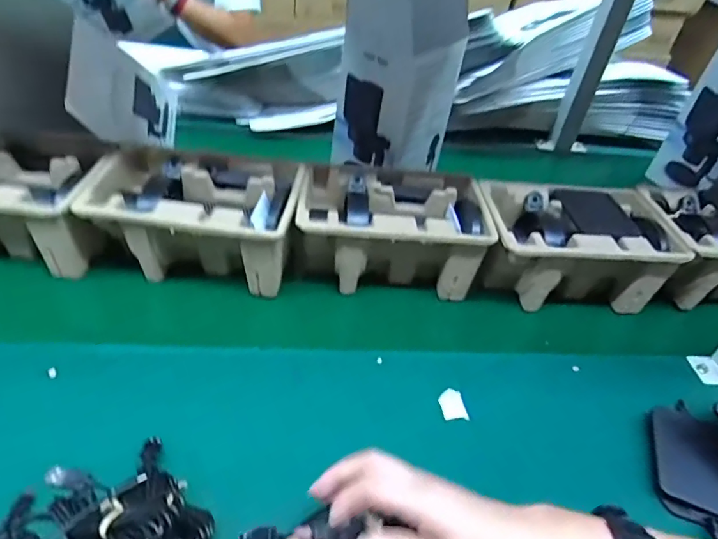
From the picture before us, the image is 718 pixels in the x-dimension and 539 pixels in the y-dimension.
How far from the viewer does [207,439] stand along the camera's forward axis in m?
0.57

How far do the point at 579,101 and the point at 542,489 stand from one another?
70.2 cm

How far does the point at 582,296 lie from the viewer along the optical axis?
0.65m

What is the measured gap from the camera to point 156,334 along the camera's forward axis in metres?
0.62

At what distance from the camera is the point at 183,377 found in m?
0.58

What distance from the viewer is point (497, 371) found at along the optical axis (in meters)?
0.58

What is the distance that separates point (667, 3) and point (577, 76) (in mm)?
1803

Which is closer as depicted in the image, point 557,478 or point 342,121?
point 557,478

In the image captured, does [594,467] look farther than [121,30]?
No

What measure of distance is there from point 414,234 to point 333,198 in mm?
148

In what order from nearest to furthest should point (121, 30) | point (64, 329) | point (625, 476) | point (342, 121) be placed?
1. point (625, 476)
2. point (64, 329)
3. point (342, 121)
4. point (121, 30)

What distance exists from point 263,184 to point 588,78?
65.8 cm

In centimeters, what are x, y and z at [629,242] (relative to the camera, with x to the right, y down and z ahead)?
(31.4, -3.2, 57.6)

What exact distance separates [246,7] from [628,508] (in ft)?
4.34

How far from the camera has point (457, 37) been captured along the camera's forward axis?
674 millimetres

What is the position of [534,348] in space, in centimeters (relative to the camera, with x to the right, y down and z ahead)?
(21.6, 9.7, 60.9)

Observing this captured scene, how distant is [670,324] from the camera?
63.9 cm

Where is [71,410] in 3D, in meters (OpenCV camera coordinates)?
(-0.309, 0.152, 0.533)

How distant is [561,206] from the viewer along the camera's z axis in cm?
62.8

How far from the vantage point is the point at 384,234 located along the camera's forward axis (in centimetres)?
53.9

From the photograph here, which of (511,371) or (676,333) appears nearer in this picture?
(511,371)

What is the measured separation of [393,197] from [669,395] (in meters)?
0.38

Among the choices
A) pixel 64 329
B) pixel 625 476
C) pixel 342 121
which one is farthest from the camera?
pixel 342 121
